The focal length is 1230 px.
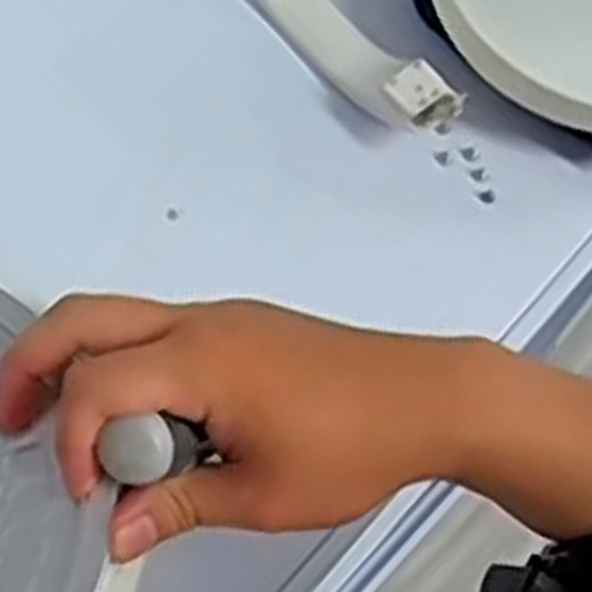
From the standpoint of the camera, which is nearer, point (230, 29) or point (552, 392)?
point (552, 392)

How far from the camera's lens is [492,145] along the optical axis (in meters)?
0.71

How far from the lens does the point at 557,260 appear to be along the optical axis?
2.528 ft

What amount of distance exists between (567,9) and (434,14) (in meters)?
0.07

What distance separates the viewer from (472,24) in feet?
2.27

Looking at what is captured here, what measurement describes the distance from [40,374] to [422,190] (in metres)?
0.35

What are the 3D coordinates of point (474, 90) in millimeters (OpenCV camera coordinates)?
(97, -112, 700)

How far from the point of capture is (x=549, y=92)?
66.6 centimetres

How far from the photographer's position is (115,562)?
0.41m

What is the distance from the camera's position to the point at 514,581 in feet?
1.44

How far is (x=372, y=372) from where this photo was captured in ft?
1.39

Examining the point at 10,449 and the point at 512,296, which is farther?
the point at 512,296

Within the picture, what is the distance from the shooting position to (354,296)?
779 millimetres

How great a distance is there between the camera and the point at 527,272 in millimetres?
773

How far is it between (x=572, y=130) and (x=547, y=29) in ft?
0.20

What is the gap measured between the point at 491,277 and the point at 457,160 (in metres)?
0.09

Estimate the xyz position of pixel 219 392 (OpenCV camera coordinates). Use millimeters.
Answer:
(-25, 31, 394)

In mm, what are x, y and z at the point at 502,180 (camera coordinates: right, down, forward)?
(116, -64, 714)

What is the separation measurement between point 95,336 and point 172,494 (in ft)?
0.20

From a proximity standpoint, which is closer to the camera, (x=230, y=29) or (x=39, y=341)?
(x=39, y=341)

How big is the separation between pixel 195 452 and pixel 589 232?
0.41 meters
